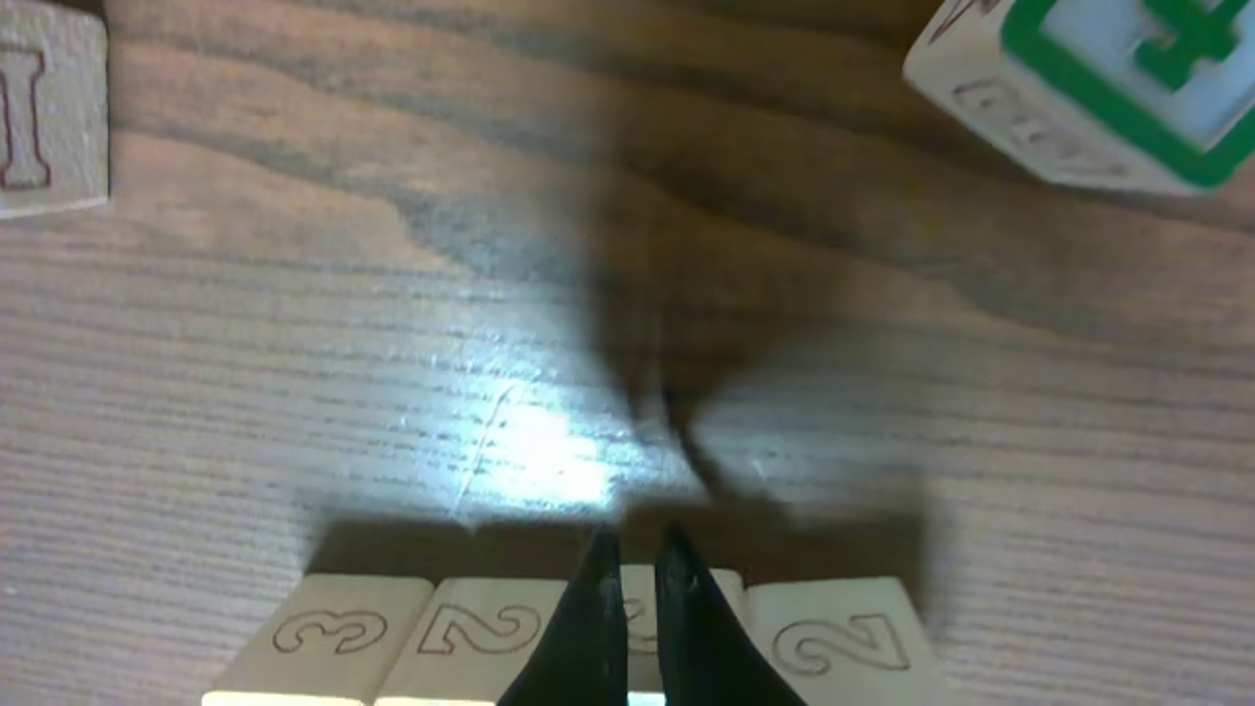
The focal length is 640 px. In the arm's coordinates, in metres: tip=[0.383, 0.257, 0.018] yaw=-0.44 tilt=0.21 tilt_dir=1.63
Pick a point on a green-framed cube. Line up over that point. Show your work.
Green-framed cube: pixel (1089, 89)
Where the gripper would land: (634, 502)
Error right in the image ≈ 0.049 m
Error up in the image ≈ 0.067 m
Image right, in the arm's axes = (cos(yaw), sin(yaw)) = (cos(-0.44), sin(-0.44)) = (0.905, -0.426)
Image up, in the arm's axes = (-sin(yaw), cos(yaw)) = (0.426, 0.905)
Move = error right · image right + error up · image up = 0.049 · (0.905, -0.426) + 0.067 · (0.426, 0.905) = (0.073, 0.040) m
Goal = tip + move = (0.383, 0.257) + (0.073, 0.040) = (0.456, 0.297) m
Length of the move = √(0.073² + 0.040²) = 0.083 m
Lined up already (within 0.02 m)? 0.083 ≥ 0.02, so no
